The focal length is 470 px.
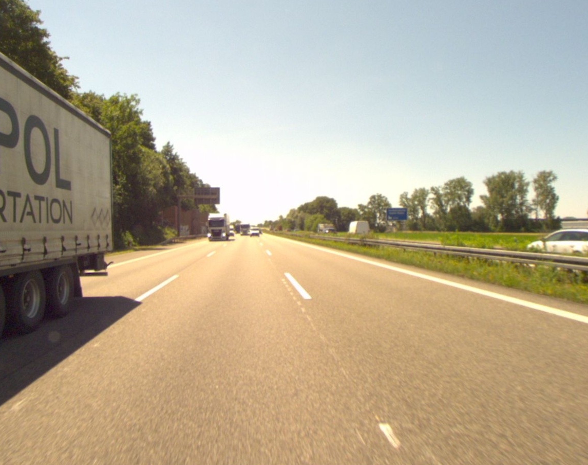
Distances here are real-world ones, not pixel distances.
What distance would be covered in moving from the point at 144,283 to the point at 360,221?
54368mm

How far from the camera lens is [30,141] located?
670 cm

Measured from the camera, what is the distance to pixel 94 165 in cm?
976

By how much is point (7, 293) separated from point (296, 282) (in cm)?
889

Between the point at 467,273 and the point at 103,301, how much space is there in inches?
424

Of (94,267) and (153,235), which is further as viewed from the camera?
(153,235)

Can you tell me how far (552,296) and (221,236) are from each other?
57.0 meters

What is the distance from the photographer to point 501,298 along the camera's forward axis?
10.9 meters

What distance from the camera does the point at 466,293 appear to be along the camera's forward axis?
11.6 metres

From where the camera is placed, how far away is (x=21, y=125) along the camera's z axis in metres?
6.42

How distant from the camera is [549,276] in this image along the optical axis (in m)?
13.0

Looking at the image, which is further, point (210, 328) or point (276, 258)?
point (276, 258)

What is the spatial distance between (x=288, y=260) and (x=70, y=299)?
15754 millimetres

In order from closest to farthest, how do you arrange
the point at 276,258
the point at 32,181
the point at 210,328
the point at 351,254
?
the point at 32,181 < the point at 210,328 < the point at 276,258 < the point at 351,254

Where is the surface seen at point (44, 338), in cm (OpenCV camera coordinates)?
(-401, 169, 699)

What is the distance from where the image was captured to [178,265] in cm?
2100

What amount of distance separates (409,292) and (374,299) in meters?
1.42

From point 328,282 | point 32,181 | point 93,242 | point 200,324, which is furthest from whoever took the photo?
point 328,282

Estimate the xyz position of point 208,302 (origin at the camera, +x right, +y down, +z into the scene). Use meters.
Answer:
(-2.03, 1.59, 10.52)

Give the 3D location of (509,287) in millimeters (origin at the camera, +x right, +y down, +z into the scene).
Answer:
(5065, 1343, 12002)

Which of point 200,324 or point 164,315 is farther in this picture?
point 164,315

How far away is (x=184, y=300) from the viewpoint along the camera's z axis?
1080 centimetres

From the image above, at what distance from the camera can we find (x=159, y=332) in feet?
24.3
